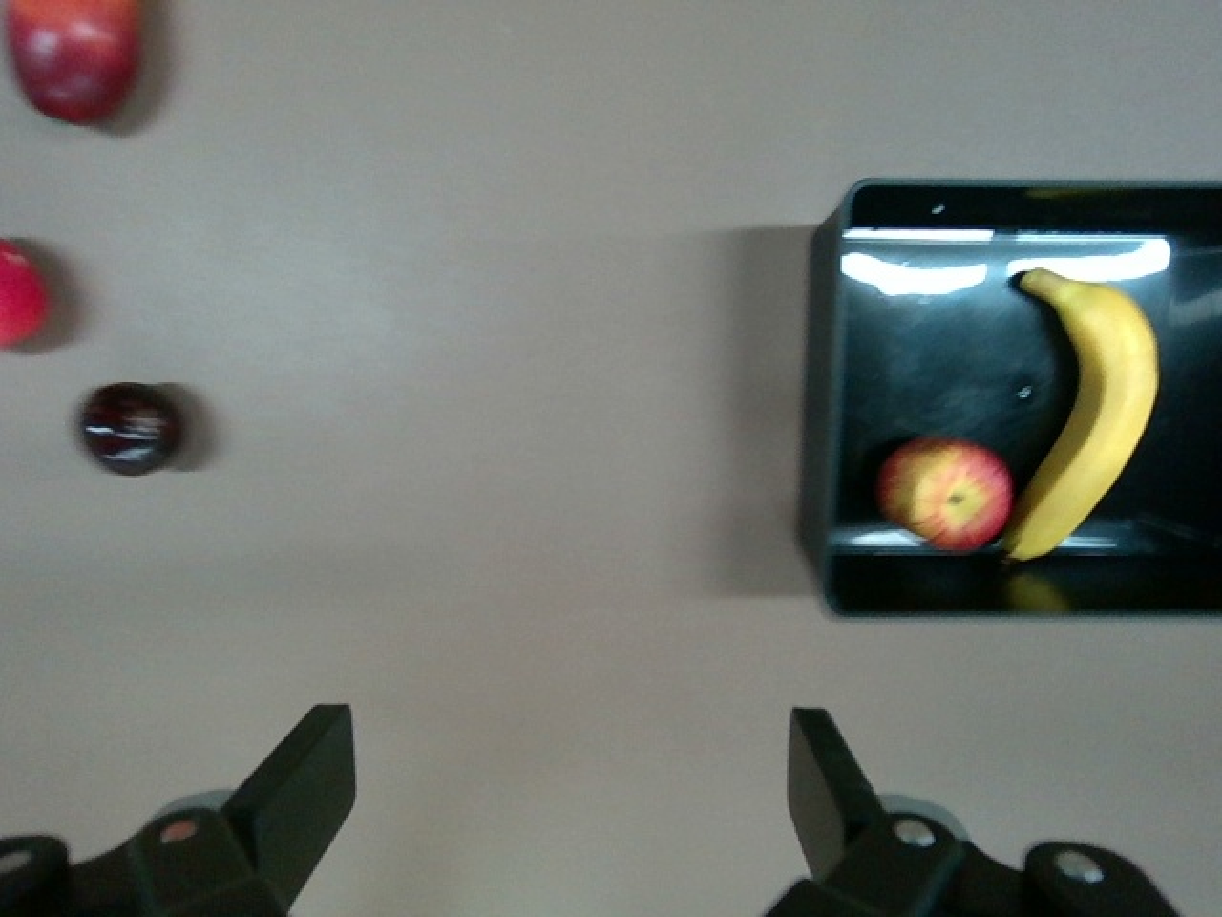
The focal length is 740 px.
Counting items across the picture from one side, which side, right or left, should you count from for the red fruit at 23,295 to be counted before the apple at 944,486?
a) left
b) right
a)

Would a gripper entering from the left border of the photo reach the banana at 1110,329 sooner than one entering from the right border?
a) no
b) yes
a)

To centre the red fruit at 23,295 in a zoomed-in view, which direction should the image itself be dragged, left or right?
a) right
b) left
a)

